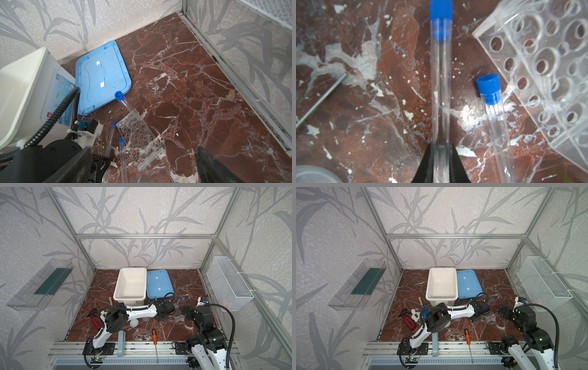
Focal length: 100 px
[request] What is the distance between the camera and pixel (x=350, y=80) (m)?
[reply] About 0.081 m
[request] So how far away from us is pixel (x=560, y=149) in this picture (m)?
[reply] About 0.106 m
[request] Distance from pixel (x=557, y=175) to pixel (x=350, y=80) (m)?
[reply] About 0.225 m
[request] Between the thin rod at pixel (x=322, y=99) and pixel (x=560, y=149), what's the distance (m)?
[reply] About 0.227 m
